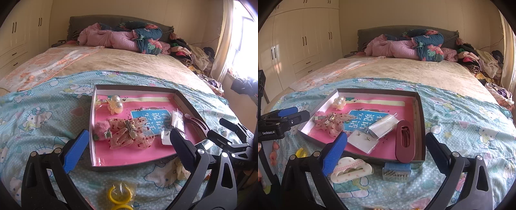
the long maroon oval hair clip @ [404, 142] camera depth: 153 mm
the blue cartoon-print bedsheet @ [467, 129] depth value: 193 mm
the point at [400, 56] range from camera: 1059 mm
